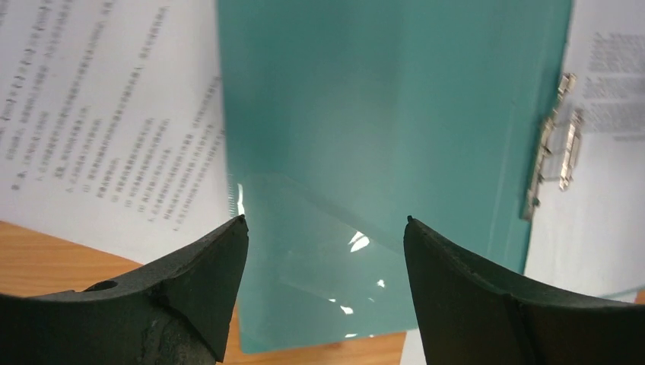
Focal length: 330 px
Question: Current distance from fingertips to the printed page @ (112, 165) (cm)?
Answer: 15.9 cm

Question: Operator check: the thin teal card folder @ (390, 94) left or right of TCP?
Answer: Right

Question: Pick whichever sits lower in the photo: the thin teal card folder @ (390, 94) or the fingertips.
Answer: The fingertips

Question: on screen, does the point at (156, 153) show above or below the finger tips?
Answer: Above

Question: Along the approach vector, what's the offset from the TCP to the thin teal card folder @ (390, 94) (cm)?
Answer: 12.8 cm

